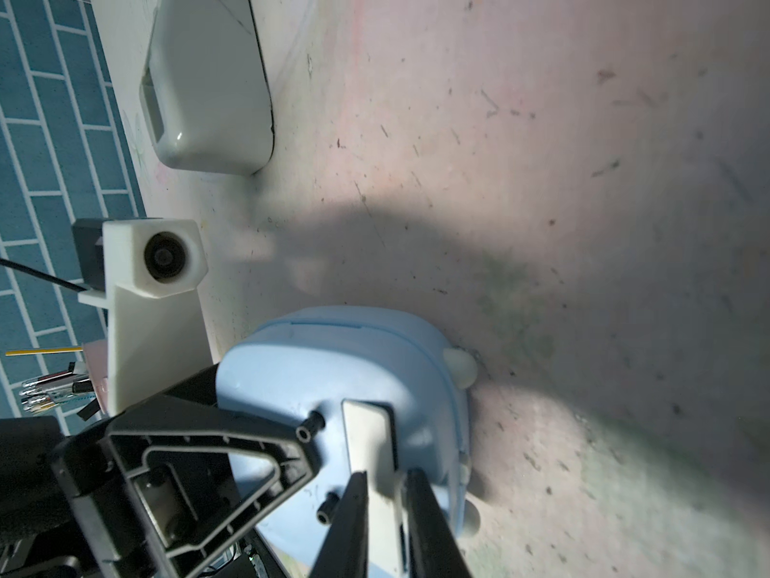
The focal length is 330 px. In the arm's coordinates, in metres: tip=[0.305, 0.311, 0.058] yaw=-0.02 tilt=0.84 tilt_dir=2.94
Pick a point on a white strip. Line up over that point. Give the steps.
White strip: pixel (370, 441)
Spot straight below the gripper: (390, 478)
Gap right in the image ≈ -0.007 m
Gap up in the image ≈ 0.008 m
Image right, in the arm's axes = (cos(yaw), sin(yaw)) = (cos(-0.02), sin(-0.02)) = (1.000, -0.020)
Image up, in the arm's axes = (-sin(yaw), cos(yaw)) = (0.020, 1.000)
Move = gap right × image right + gap up × image up = -0.007 × (1.000, -0.020) + 0.008 × (0.020, 1.000) = (-0.007, 0.008) m
Goal = tip + move = (0.305, 0.311) + (-0.007, 0.008) = (0.298, 0.319) m
Distance to move = √((-0.007)² + 0.008²) = 0.011 m
Lined up before the move (within 0.02 m)? 0.011 < 0.02, so yes
